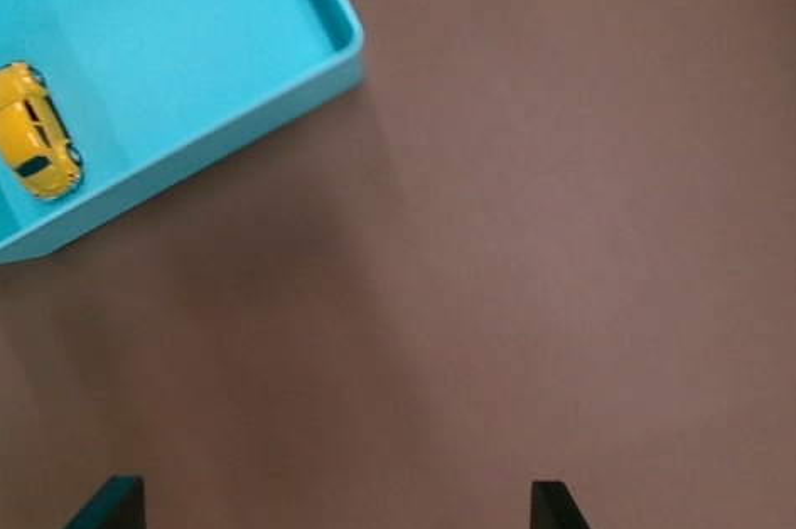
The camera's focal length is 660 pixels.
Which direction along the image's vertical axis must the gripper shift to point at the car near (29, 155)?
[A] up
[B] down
A
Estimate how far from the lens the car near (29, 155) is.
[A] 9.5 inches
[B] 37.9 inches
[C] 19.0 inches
C
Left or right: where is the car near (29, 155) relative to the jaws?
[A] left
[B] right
A
